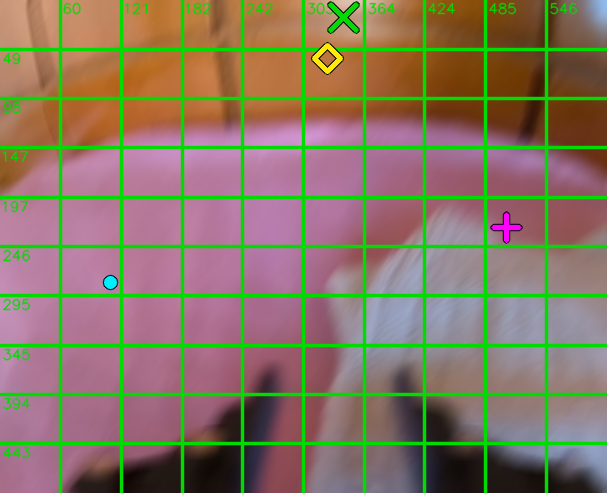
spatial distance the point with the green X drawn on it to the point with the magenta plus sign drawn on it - 29.2 cm
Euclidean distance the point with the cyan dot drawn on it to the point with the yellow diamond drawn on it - 33.5 cm
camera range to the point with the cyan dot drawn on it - 24.2 cm
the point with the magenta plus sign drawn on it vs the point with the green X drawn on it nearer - the point with the magenta plus sign drawn on it
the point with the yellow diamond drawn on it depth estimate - 38.0 cm
